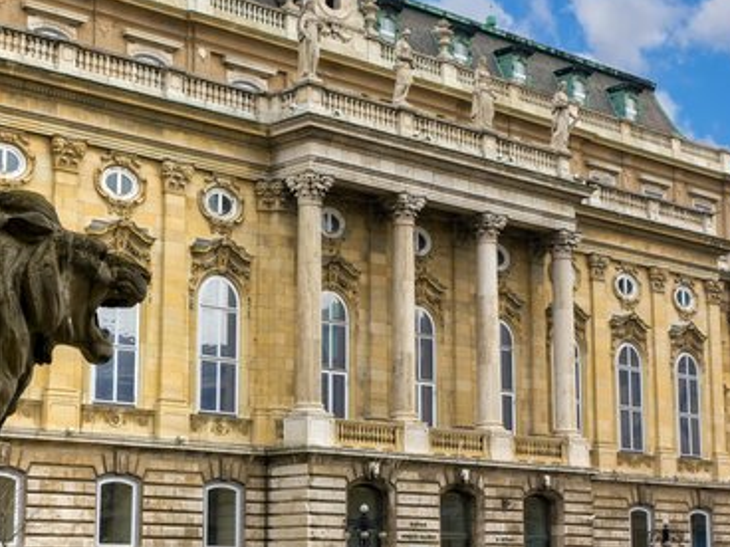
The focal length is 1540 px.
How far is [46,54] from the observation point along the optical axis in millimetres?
37312

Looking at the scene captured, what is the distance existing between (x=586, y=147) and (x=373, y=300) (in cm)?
1636

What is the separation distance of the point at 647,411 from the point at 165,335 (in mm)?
20051

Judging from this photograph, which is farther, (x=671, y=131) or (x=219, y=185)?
(x=671, y=131)

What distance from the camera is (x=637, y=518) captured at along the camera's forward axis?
2000 inches

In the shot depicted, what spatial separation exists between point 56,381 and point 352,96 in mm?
11656

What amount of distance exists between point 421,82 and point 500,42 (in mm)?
8752

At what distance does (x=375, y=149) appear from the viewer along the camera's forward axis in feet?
138

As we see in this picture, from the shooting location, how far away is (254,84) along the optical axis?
1815 inches

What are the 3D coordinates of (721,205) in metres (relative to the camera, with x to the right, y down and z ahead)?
(14.28, -2.75, 62.38)

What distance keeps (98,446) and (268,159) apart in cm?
953

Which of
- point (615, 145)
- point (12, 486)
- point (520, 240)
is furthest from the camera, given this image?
point (615, 145)

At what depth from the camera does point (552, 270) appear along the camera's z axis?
4778cm

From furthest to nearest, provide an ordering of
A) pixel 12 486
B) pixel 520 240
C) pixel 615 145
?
1. pixel 615 145
2. pixel 520 240
3. pixel 12 486

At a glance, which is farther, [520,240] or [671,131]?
[671,131]

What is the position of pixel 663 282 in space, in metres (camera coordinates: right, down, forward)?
(10.30, 0.31, 53.61)

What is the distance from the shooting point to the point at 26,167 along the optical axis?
3668cm

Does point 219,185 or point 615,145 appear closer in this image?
point 219,185

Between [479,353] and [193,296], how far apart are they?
9.49 m

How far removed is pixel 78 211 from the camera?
3745 cm

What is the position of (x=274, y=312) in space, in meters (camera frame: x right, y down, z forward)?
(-2.41, 1.03, 41.04)

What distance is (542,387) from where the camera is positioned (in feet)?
159

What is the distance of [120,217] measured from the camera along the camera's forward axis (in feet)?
126
